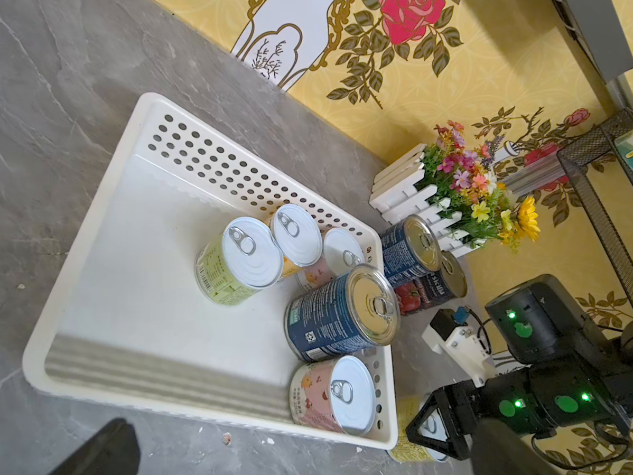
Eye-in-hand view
the dark blue can near column 410, row 250 distance from fingertips:
432mm
distance, fingertips to the white holed basket near column 132, row 342:
273mm
